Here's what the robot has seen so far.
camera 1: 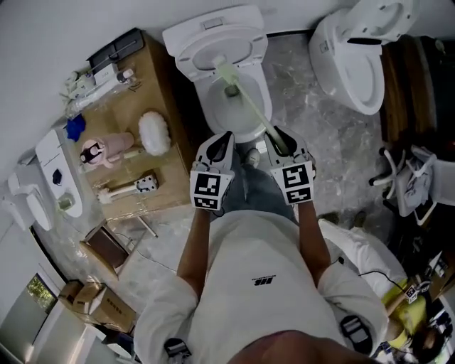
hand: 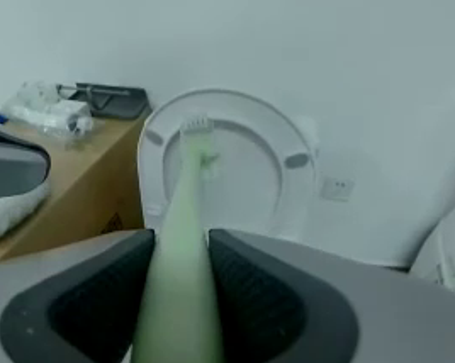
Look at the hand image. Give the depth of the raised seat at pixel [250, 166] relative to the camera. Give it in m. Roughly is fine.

0.50

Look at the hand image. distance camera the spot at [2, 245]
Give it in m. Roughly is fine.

0.36

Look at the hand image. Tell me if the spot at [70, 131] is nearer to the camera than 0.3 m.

no

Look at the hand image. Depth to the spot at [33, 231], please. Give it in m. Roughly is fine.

0.40

